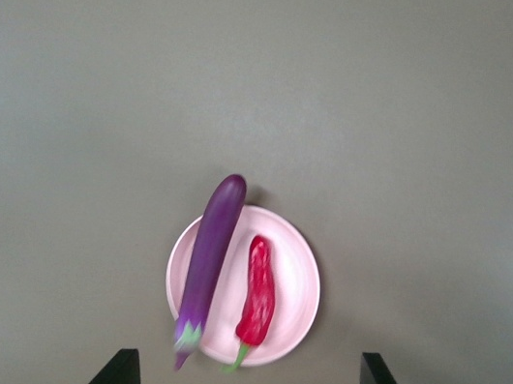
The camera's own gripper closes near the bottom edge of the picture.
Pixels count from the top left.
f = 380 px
Query: What planar nudge makes the fingers point straight at the eggplant (cm)? No need to be exact. Use a full sentence.
Result: The gripper is lined up with the eggplant once it moves 6cm to the left and 1cm up.
Query: How much further along its pointing direction must the tool tip go to reach the level of the eggplant (cm)? No need to be exact. Use a full sentence.
Result: Counting only the direction the gripper points, the eggplant is ahead of the jaw tips by 27cm.
